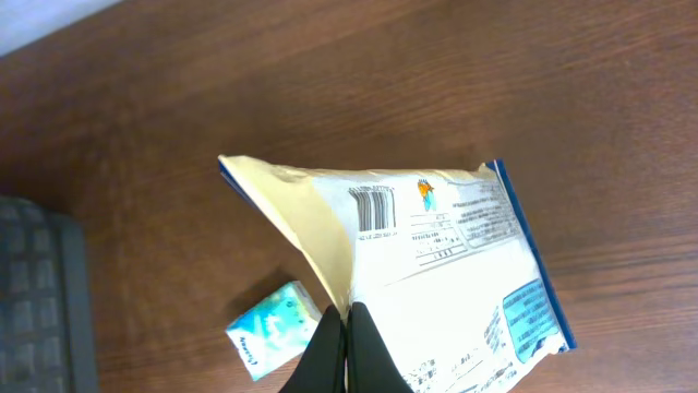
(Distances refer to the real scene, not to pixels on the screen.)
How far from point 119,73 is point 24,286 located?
24.0 centimetres

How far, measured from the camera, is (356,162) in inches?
12.52

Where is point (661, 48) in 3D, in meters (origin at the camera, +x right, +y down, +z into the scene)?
(0.235, -0.112, 0.265)

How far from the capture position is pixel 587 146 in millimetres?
271

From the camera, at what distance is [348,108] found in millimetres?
325

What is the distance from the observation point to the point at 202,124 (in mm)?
365

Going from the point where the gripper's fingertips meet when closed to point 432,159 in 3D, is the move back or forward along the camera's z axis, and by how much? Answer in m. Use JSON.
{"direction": "forward", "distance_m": 0.206}

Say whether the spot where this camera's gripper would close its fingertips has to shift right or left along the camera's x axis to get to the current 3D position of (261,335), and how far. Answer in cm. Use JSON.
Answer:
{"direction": "left", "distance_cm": 7.3}

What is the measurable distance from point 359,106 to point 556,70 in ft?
0.538

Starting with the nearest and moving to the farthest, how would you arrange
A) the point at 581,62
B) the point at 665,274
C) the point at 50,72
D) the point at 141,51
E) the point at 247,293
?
1. the point at 665,274
2. the point at 581,62
3. the point at 247,293
4. the point at 141,51
5. the point at 50,72

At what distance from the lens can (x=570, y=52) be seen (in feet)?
0.922

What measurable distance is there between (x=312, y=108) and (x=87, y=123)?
0.279 m

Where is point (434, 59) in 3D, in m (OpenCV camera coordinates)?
(0.074, -0.120, 0.309)

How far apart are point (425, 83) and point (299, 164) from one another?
135 millimetres

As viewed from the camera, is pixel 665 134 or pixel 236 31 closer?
pixel 665 134

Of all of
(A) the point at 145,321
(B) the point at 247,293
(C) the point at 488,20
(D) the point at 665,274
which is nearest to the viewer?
(D) the point at 665,274

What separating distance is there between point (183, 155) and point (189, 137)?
0.79 inches

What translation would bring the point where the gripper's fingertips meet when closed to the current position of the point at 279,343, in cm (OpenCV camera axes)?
(-5.7, 8.7, 19.5)

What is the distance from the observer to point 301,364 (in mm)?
64

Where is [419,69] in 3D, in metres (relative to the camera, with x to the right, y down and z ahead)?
(0.061, -0.113, 0.312)

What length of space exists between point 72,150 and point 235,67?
8.86 inches

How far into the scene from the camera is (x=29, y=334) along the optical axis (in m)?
0.306

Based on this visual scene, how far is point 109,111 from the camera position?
1.313 feet

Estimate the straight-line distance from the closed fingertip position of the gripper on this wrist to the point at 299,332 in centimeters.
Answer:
21.4

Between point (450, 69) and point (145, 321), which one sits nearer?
point (450, 69)

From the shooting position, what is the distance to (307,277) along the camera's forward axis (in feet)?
1.047

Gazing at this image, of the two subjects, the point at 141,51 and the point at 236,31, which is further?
the point at 141,51
